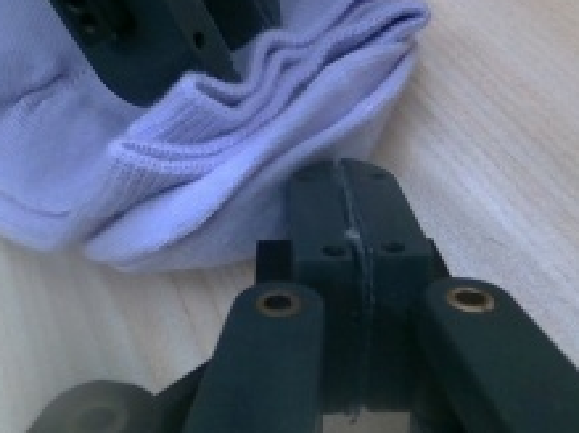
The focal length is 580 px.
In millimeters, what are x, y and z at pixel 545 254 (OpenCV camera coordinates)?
(47, 7, 106)

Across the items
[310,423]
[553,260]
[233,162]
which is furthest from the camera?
[553,260]

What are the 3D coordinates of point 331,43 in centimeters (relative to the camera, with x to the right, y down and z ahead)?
(0.7, -3.0, 9.7)

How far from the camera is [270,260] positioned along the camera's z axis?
7.8 cm

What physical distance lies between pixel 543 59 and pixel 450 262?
0.051 metres

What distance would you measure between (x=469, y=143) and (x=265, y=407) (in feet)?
0.274

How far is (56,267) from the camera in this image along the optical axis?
12.5cm

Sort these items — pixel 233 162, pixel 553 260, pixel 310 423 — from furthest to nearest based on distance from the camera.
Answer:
1. pixel 553 260
2. pixel 233 162
3. pixel 310 423

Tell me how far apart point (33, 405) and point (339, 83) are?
0.085 meters

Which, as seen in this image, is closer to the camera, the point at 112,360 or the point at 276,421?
the point at 276,421

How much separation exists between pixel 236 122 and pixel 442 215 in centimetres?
4.9

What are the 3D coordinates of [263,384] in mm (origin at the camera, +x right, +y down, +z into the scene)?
(-2, 15, 54)

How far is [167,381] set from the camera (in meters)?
0.110

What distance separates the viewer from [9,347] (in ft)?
0.391

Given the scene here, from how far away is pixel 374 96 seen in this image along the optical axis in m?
0.096

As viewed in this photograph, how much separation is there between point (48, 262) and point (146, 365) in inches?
1.34

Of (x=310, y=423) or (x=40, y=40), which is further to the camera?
(x=40, y=40)

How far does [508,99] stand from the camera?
4.73 inches

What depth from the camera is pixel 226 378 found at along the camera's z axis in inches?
2.15

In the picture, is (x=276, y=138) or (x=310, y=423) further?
(x=276, y=138)

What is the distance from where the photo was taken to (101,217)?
3.79 inches

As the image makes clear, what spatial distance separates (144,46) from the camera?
8.5 cm

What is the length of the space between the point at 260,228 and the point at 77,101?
2.05 inches
